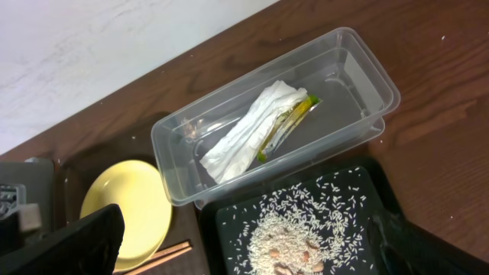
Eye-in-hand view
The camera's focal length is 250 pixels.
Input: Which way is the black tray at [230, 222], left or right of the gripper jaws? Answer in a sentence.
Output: To center on the black tray at [230, 222], the arm must translate left.
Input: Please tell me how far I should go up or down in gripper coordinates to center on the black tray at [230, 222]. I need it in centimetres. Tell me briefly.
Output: Shift 22.1 centimetres down.
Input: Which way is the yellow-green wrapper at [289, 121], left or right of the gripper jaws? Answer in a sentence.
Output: To center on the yellow-green wrapper at [289, 121], the arm must translate right.
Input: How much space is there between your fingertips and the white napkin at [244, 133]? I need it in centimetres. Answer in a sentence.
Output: From the end effector fingertips to the white napkin at [244, 133] it is 32.1 centimetres.
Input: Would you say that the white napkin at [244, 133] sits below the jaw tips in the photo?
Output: No.
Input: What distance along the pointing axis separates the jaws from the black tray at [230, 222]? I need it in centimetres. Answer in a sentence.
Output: The forward distance from the fingertips along the tool axis to the black tray at [230, 222] is 23.4 centimetres.
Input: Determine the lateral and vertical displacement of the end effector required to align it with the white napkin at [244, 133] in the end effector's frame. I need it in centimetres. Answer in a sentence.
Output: Move the gripper 0.2 centimetres to the right and 9.5 centimetres down.
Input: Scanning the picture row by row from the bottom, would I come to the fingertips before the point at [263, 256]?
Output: No.
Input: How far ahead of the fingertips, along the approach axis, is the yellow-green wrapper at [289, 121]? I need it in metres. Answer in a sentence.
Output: Depth-wise, along the approach, the yellow-green wrapper at [289, 121] lies in front of the fingers by 0.292 metres.
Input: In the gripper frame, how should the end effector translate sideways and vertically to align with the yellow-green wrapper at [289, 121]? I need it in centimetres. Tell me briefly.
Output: It's 7.2 centimetres to the right and 6.8 centimetres down.
